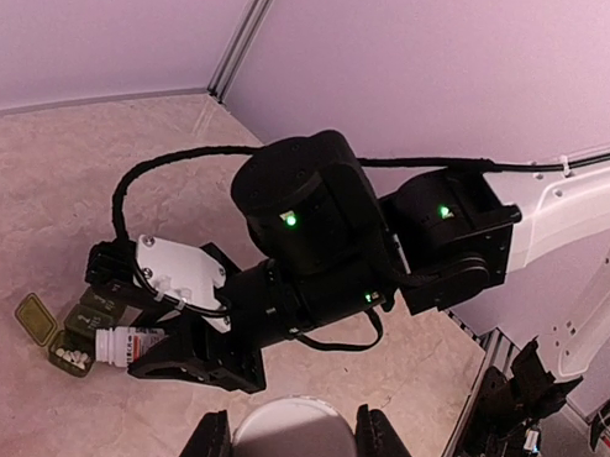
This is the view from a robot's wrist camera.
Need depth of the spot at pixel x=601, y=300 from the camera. Approx. 37.5 centimetres.
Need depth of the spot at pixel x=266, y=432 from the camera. Approx. 8.8 centimetres.
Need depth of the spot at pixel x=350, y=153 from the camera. Approx. 23.2 centimetres.
